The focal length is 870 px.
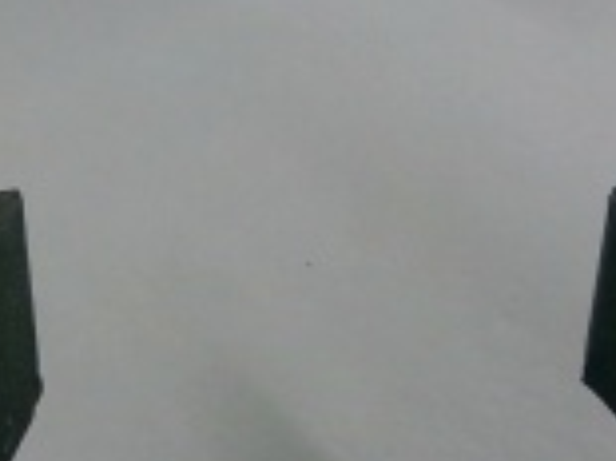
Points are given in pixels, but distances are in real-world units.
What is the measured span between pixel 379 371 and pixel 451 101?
76 mm

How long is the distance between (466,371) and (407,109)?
6.9cm

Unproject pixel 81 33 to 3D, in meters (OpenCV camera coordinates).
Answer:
(-0.056, -0.049, 0.212)

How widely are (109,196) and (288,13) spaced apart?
73 millimetres

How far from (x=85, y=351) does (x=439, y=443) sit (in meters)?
0.067

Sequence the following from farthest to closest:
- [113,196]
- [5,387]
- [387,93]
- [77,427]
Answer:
[387,93] → [113,196] → [77,427] → [5,387]

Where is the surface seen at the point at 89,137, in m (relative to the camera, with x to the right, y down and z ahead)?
(-0.049, -0.021, 0.193)

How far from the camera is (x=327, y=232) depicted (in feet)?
0.597

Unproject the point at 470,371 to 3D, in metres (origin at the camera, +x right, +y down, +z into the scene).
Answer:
(0.030, 0.027, 0.165)

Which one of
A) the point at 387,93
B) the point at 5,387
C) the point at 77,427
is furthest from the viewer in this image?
the point at 387,93

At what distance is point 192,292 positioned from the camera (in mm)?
171

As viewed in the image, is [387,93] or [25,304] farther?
[387,93]

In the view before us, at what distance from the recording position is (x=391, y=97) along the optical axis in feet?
0.682

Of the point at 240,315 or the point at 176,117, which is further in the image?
the point at 176,117

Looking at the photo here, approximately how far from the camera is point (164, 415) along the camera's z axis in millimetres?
154

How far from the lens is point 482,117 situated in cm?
20.7

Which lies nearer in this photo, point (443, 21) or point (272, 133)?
point (272, 133)

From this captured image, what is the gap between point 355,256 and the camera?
0.587 feet

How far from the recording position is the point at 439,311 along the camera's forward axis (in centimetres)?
17.3

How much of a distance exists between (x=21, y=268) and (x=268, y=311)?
75mm

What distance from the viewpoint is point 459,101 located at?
0.209 metres

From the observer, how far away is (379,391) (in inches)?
6.33

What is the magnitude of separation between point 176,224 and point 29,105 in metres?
0.049
